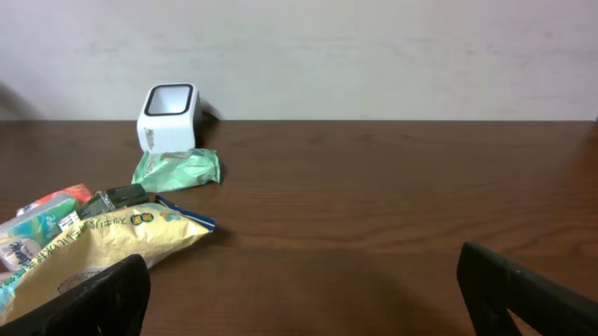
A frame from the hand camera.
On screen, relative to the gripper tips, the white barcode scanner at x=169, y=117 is higher.
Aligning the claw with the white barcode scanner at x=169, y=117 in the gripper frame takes 7.9 in to the left and 2.1 in down.
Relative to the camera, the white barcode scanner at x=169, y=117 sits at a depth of 18.5 in.
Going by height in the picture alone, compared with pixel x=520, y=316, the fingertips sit higher.
